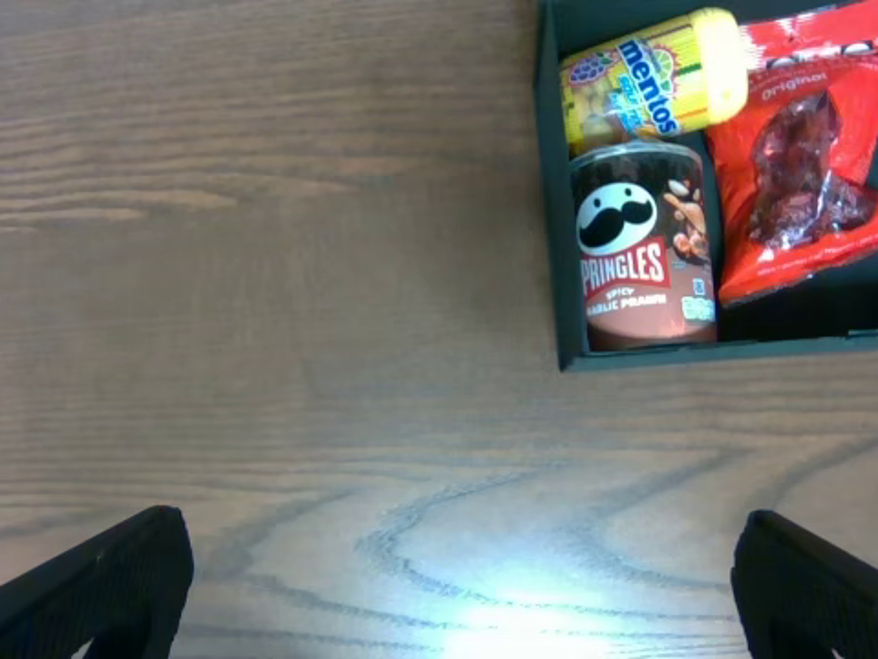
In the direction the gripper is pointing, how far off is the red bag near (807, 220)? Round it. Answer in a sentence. The forward distance from the fingertips along the gripper's pointing direction to the red bag near (807, 220) is 22 cm.
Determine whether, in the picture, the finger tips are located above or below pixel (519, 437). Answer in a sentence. The finger tips appear below pixel (519, 437) in the picture.
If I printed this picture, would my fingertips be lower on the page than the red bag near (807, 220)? Yes.
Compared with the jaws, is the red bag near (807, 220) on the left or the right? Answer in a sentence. Aligning the TCP with the red bag near (807, 220) requires a shift to the right.
